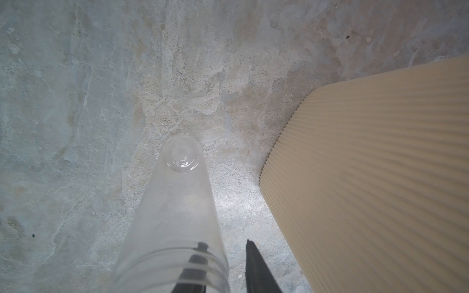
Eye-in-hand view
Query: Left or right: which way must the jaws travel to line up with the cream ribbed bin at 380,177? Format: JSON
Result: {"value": "right"}
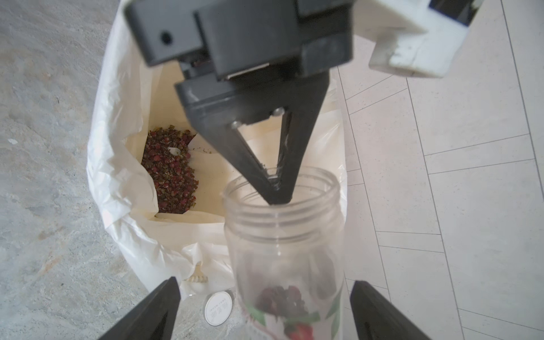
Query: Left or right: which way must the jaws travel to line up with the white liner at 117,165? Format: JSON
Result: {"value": "left"}
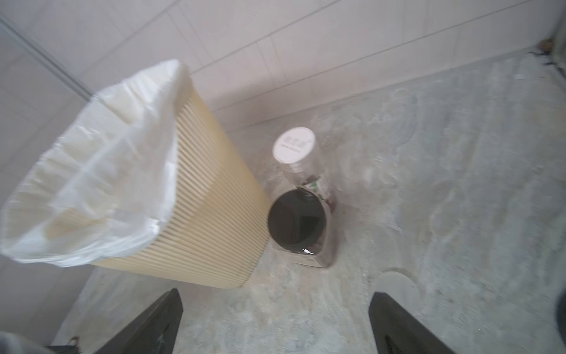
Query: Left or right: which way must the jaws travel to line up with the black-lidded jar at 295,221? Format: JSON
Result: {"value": "right"}
